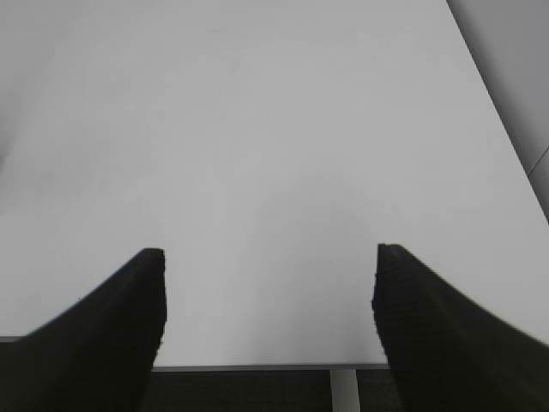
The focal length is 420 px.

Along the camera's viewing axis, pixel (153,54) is 55.2 centimetres out.
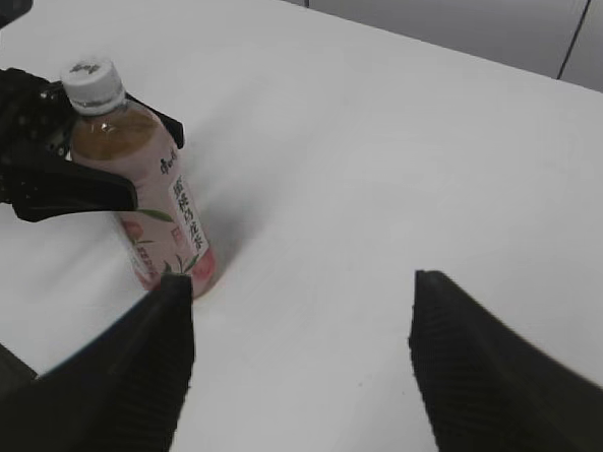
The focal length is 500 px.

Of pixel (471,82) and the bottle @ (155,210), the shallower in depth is the bottle @ (155,210).
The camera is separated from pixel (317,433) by 36.6 centimetres.
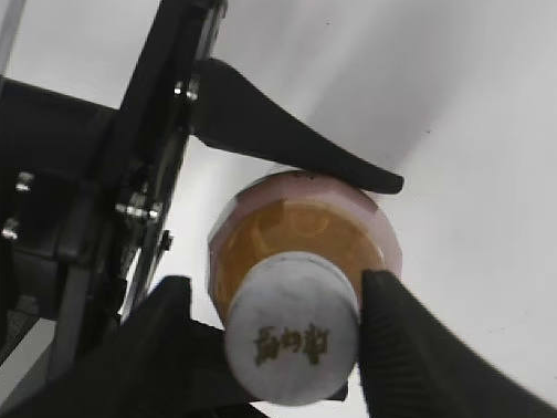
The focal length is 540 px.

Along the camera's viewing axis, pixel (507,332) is 33.5 centimetres out.
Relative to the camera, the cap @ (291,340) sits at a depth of 11.6 centimetres.
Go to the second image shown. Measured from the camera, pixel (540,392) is 7.2 centimetres away.
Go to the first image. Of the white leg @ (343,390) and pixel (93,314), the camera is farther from the white leg @ (343,390).
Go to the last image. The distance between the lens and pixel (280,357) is 11.6 centimetres.
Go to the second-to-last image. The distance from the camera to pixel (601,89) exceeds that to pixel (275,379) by 26.2 centimetres.
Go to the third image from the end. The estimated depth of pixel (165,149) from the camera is 45.7 centimetres.
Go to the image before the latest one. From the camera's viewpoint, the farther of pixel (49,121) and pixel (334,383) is pixel (334,383).
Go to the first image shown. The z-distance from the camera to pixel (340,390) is 115.8 centimetres.
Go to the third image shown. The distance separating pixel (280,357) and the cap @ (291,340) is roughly 0.4 centimetres.
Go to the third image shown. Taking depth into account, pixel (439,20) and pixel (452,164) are 8.3 centimetres apart.
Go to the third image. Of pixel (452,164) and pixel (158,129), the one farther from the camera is pixel (452,164).
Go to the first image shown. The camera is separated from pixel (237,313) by 35.3 centimetres.
